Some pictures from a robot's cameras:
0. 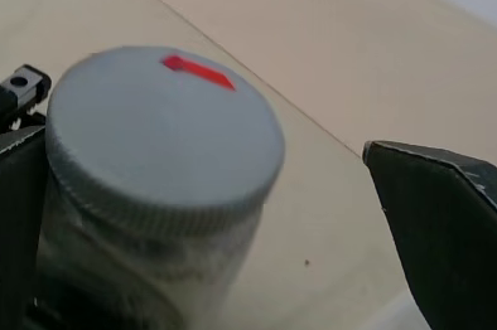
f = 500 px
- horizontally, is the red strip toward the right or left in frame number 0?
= left
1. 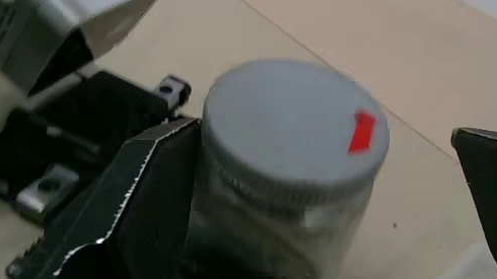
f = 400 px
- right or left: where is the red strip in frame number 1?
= right
